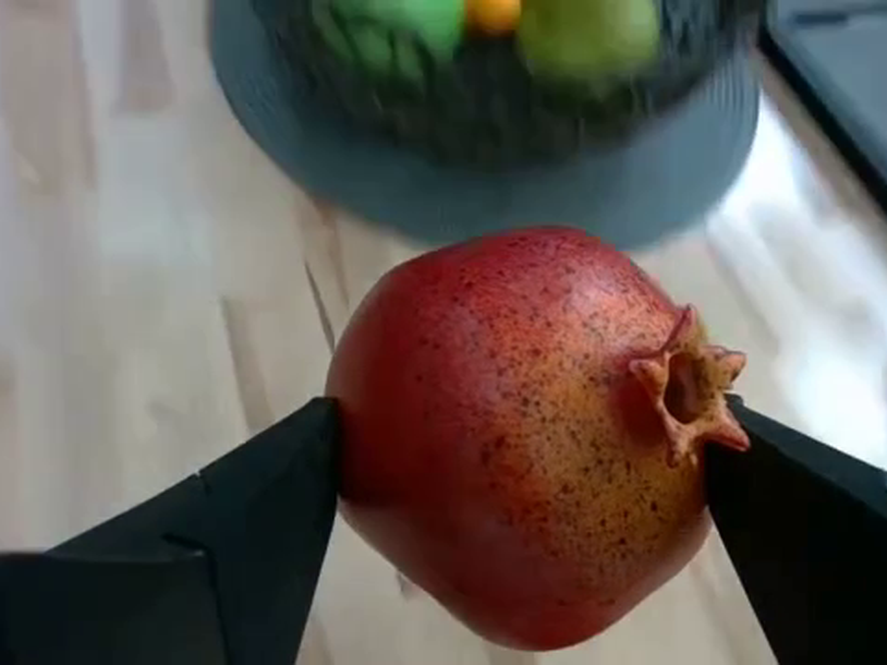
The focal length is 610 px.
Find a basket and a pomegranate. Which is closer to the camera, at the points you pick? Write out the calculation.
Basket: pixel (479, 119), depth ≈ 29.3 cm
Pomegranate: pixel (529, 381), depth ≈ 8.9 cm
Comparison: 8.9 < 29.3
Answer: pomegranate
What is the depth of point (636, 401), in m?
0.089
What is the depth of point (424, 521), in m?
0.092
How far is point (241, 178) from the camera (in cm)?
32.4
